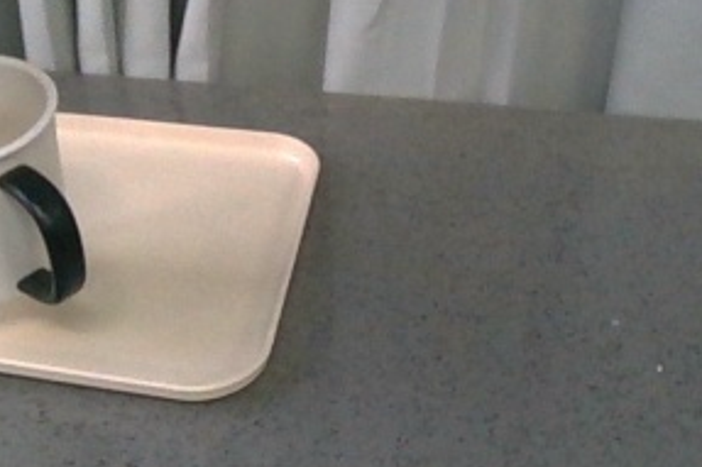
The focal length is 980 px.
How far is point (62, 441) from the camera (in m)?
0.410
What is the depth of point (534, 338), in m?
0.462
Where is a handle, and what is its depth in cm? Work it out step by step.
Position in the image: (52, 284)
Edge pixels: (30, 167), (57, 301)
Size in the image = sqrt((57 - 30)**2 + (301 - 167)**2) = 137 px
True size ~ 6.1 cm
Distance from the camera = focal length * true size / size in the image = 980 * 6.1 / 137 = 43.6 cm
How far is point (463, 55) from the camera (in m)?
0.641
